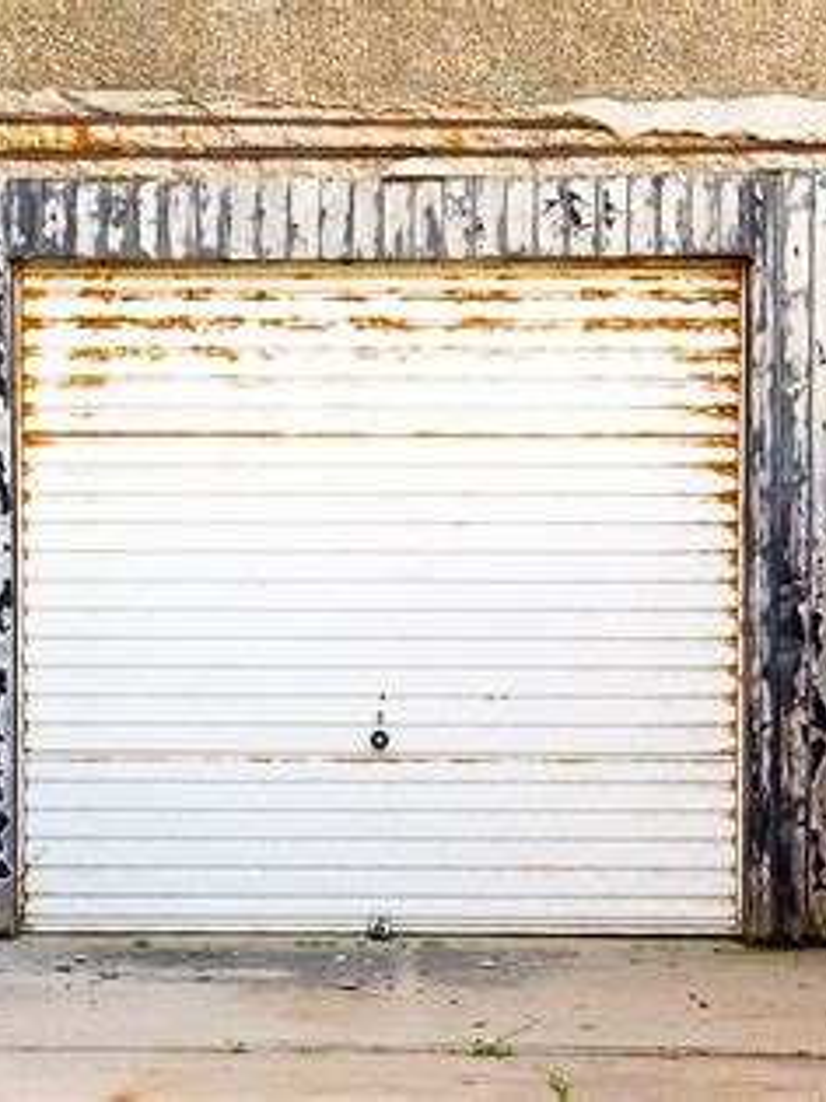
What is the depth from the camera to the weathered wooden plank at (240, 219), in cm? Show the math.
Opposite edges: (246, 178), (240, 261)
Physical size across the view ≈ 28.6 cm
Apparent size = √((246 − 240)² + (261 − 178)²) = 83 px
Focal length ≈ 2740 px
Depth = focal length × physical size ÷ apparent size = 2740 × 28.6 ÷ 83 = 944.1 cm
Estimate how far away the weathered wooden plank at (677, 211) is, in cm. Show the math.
Opposite edges: (677, 175), (674, 254)
Physical size across the view ≈ 27.0 cm
Apparent size = √((677 − 674)² + (254 − 175)²) = 79 px
Depth = focal length × physical size ÷ apparent size = 2740 × 27.0 ÷ 79 = 936.5 cm
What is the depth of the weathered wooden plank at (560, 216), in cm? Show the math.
Opposite edges: (558, 181), (570, 260)
Physical size across the view ≈ 27.2 cm
Apparent size = √((570 − 558)² + (260 − 181)²) = 80 px
Depth = focal length × physical size ÷ apparent size = 2740 × 27.2 ÷ 80 = 931.6 cm
